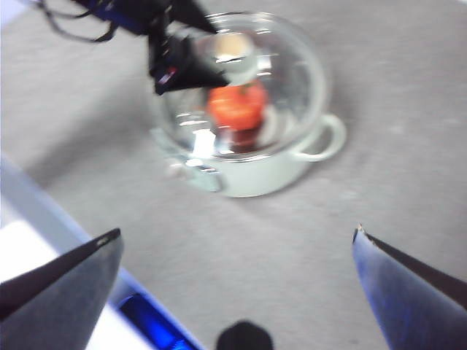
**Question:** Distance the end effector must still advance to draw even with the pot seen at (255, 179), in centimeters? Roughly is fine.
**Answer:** 28

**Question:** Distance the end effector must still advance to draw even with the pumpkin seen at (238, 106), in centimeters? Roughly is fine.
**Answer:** 34

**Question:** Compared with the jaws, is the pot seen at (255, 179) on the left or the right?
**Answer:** right

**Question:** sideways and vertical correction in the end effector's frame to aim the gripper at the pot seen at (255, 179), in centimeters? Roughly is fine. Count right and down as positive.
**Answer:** [2, 9]

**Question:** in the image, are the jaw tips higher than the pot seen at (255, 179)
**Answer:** no

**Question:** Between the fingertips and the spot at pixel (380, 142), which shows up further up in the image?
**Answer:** the spot at pixel (380, 142)

